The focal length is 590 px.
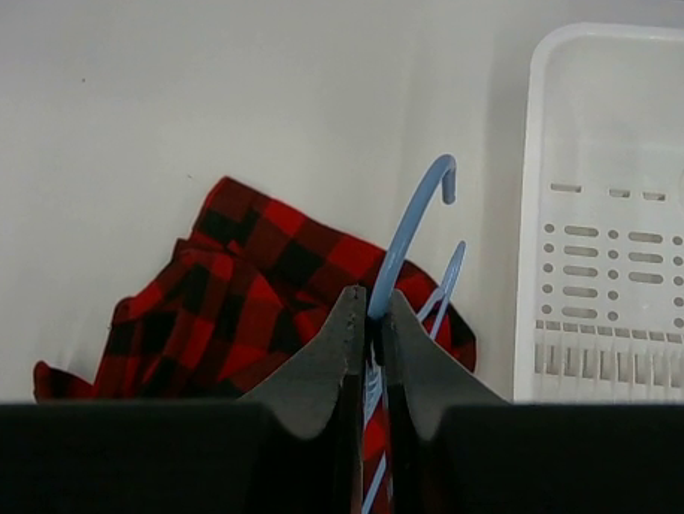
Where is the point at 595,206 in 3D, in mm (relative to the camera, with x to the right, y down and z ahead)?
(232, -46, 521)

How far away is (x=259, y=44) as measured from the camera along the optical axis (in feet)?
2.015

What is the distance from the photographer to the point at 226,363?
484mm

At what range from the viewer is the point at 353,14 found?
615 mm

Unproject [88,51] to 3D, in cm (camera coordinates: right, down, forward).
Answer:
(-26.9, -21.9, 62.6)

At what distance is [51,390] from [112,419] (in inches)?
20.88

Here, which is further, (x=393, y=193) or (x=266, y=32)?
(x=266, y=32)

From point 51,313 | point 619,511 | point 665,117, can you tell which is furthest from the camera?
point 51,313

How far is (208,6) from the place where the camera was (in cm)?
63.0

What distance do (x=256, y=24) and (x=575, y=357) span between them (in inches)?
18.20

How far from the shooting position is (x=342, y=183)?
1.871ft

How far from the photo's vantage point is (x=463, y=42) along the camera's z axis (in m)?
0.597

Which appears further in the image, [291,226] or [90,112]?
[90,112]

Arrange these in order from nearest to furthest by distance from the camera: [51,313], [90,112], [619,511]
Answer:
[619,511], [51,313], [90,112]

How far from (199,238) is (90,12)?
29.6 cm

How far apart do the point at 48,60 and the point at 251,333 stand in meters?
0.391

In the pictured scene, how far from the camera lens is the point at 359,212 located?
22.12 inches

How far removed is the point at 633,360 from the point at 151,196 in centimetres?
46.8

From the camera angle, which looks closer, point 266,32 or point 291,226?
point 291,226

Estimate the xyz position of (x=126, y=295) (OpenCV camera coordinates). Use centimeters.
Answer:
(-20.0, 3.5, 56.0)

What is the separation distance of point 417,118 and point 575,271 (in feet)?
0.700

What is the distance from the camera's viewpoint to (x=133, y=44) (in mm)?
625

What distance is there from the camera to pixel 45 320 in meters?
0.560
